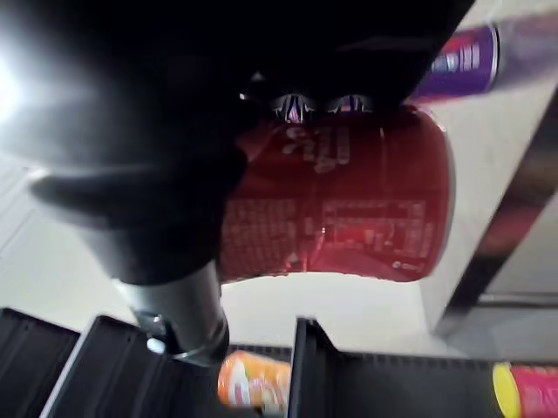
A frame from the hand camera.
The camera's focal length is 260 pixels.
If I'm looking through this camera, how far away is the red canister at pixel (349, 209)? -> 7.9 centimeters.
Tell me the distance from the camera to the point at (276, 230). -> 8.3 centimeters.
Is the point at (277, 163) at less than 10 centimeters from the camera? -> Yes.
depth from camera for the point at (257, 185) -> 8.0 centimeters.
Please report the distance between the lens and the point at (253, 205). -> 8.1 centimeters.
